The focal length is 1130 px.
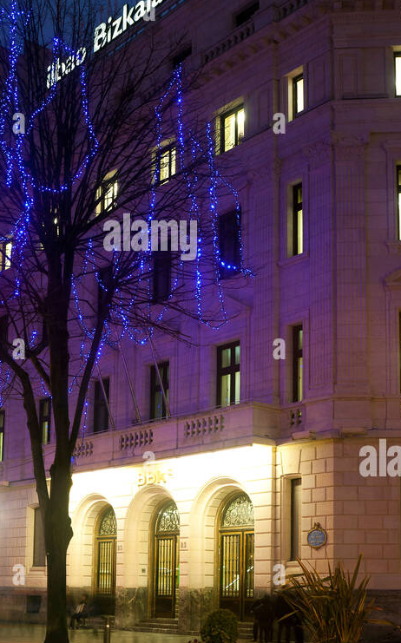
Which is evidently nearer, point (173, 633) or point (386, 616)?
point (386, 616)

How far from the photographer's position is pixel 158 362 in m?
36.7

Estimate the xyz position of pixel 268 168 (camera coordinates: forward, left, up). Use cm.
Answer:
(3291, -198, 444)

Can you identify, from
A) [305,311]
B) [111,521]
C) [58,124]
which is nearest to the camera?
[58,124]

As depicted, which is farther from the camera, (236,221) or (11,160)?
(236,221)

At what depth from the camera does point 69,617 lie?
37028 millimetres

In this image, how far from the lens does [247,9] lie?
3562 centimetres

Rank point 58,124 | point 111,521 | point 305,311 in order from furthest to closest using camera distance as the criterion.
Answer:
point 111,521 → point 305,311 → point 58,124

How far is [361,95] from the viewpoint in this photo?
3090cm

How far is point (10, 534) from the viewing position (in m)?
44.7

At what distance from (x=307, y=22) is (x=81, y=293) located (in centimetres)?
1405

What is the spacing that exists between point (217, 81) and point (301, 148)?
5308 mm

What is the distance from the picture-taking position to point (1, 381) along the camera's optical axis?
1783 inches

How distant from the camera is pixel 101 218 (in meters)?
26.3

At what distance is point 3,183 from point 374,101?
10.7m

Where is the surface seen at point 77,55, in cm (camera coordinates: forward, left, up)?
(2777, 304, 658)

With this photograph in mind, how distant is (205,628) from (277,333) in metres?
15.8

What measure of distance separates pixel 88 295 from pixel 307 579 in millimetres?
24321

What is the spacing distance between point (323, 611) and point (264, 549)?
14.3m

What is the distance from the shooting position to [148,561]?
120 feet

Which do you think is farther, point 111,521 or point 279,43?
point 111,521

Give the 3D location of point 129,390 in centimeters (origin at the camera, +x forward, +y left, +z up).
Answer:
(3789, 236, -231)

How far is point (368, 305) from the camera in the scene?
97.8 ft
